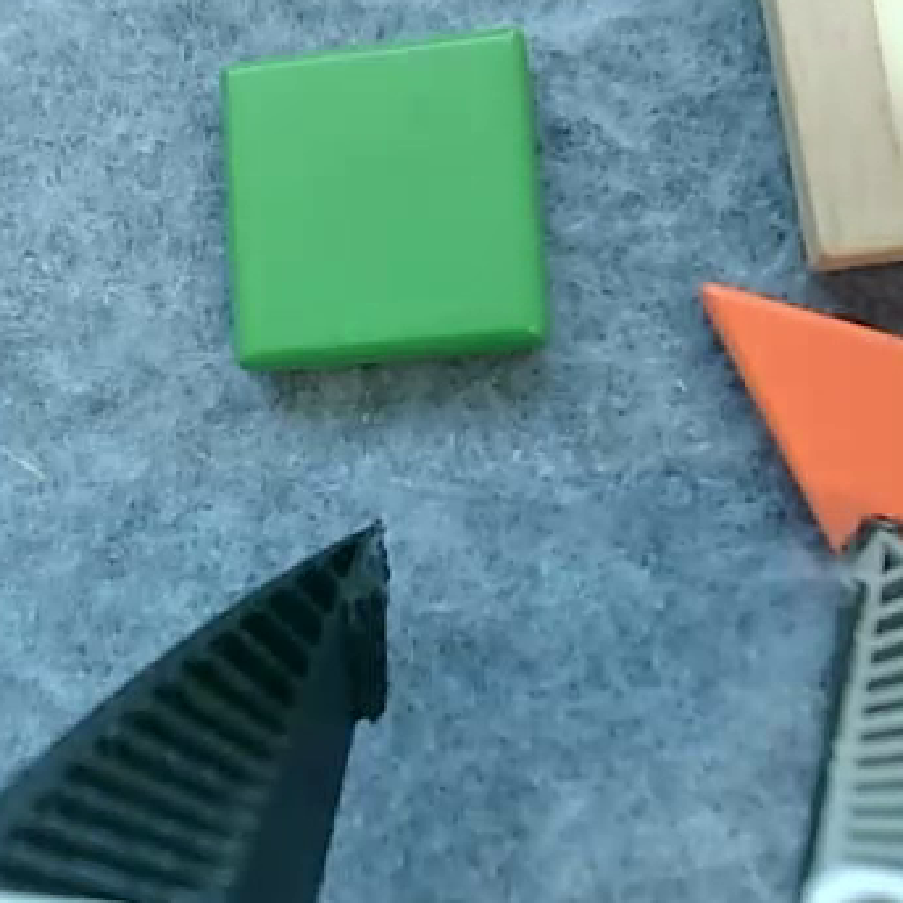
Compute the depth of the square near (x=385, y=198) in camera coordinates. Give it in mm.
The depth is 129 mm.
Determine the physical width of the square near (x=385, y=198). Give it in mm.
Something like 34 mm.
